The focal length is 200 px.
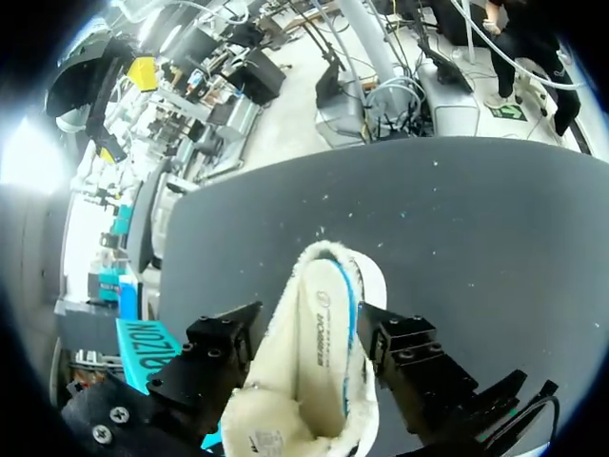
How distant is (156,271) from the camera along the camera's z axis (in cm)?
102.9

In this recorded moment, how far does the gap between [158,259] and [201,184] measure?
1408 mm

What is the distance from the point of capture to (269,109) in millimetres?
1732

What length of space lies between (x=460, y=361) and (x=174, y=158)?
11.043 feet

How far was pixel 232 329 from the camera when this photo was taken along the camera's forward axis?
0.247 feet

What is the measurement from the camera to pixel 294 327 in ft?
0.49

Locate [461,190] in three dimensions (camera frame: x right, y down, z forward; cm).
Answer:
(14.1, -4.1, 14.5)

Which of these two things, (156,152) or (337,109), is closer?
(337,109)

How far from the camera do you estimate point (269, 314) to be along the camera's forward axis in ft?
0.76

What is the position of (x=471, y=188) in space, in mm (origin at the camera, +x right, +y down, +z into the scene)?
(151, -44, 140)

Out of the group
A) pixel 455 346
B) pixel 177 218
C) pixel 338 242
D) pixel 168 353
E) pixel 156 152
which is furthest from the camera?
pixel 156 152

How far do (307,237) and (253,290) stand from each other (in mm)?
106

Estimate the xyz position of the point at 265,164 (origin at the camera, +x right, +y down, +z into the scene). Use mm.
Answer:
(-355, -556, 1500)

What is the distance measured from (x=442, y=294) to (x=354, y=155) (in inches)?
6.85

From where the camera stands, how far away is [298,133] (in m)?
1.38

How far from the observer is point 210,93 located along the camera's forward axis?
1.74 m

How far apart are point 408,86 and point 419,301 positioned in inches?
37.55

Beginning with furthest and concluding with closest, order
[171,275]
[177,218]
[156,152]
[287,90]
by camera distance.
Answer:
[156,152]
[287,90]
[177,218]
[171,275]

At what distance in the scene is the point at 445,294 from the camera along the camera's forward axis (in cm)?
13.7

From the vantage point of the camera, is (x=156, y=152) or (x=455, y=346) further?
(x=156, y=152)

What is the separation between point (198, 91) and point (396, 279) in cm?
248.4

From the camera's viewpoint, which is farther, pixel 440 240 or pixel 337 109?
pixel 337 109

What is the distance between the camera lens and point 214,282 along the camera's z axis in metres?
0.31
